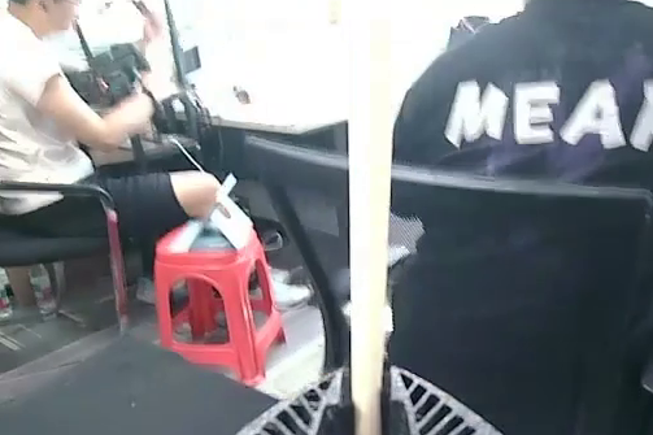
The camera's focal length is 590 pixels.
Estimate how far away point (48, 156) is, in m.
1.347
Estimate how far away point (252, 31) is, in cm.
181.5
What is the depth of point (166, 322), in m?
1.393
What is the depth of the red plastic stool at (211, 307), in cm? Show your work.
Real size: about 27.2 cm
Edge pixels: (156, 307), (274, 307)
Size in pixels = 274 - 156 = 118 px
Distance from the camera = focal length * real size / size in pixels = 590 * 27.2 / 118 = 136.0 cm
